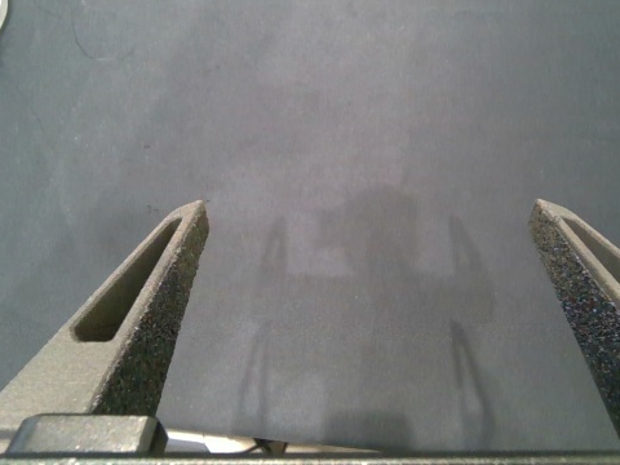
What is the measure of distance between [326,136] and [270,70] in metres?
0.07

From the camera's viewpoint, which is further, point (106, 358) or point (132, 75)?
point (132, 75)

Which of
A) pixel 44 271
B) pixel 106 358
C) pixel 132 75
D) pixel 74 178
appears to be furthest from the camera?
pixel 132 75

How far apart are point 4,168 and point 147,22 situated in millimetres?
143

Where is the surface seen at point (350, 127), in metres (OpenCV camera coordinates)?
(0.026, -0.067, 0.268)

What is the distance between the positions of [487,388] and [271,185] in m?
0.16

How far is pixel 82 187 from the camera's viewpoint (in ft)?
0.87

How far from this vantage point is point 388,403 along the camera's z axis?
0.674ft

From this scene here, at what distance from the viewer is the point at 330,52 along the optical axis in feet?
0.96

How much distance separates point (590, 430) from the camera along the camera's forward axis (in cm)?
19.4

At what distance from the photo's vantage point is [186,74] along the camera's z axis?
0.966ft

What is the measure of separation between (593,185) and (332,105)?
16.8cm

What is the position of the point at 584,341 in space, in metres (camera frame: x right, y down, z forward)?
(0.064, 0.026, 0.094)

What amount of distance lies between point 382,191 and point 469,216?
52 millimetres

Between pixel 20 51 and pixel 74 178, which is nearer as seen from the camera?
pixel 74 178

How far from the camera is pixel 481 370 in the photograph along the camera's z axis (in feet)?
0.68

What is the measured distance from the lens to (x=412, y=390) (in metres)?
0.21

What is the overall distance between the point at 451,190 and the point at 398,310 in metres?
0.08

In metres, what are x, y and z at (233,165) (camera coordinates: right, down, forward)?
(-0.047, -0.041, 0.263)

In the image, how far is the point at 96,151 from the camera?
0.902 feet

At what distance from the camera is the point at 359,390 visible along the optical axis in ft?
0.68

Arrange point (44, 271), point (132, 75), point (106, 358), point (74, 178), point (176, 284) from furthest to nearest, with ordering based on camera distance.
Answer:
point (132, 75)
point (74, 178)
point (44, 271)
point (176, 284)
point (106, 358)

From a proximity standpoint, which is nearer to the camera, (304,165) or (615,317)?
(615,317)
